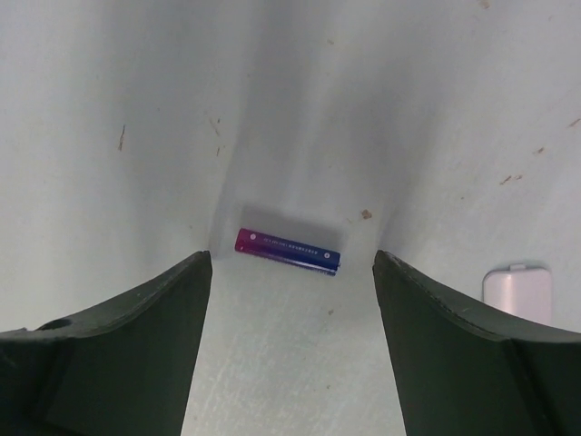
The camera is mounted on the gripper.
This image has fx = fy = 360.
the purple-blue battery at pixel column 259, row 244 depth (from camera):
14.8 cm
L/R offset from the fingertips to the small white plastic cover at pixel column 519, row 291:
right: 9.8 cm
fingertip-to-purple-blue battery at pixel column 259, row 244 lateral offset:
left: 1.3 cm
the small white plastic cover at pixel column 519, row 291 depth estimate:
15.1 cm
